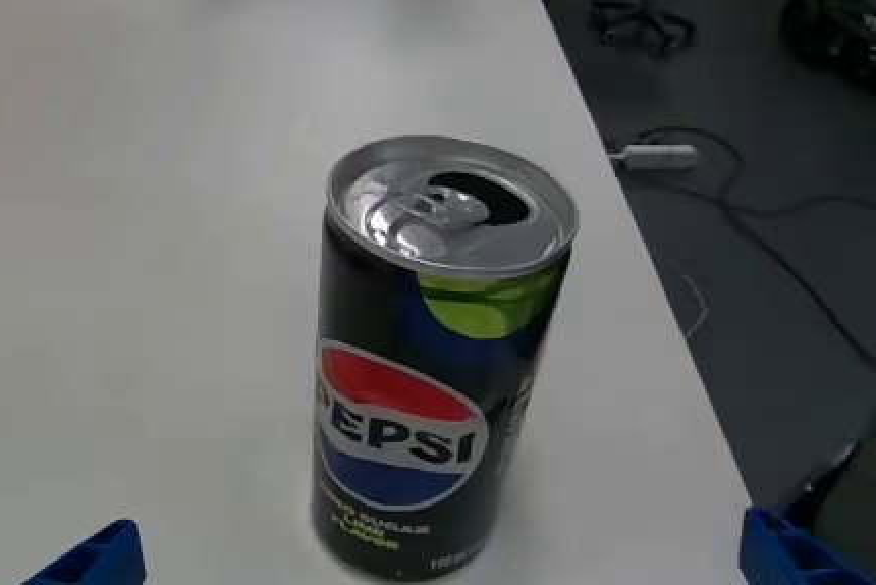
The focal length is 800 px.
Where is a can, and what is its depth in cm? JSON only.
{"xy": [436, 296], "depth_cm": 15.1}
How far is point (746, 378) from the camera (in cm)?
158.5
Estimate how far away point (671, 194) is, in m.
2.133
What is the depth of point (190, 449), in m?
0.232
